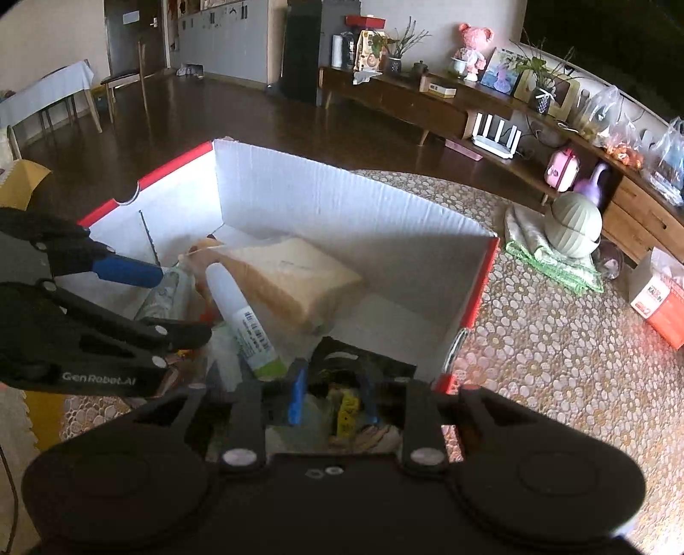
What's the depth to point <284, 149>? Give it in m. Its depth is about 1.635 meters.
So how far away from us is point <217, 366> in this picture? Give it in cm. Depth: 19.1 centimeters.
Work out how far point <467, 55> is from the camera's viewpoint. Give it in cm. Depth: 134.6 centimeters.
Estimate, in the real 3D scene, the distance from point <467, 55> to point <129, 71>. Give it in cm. Roughly 308.7 centimeters in a straight line.
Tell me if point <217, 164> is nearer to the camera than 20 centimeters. No
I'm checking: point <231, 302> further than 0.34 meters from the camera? No
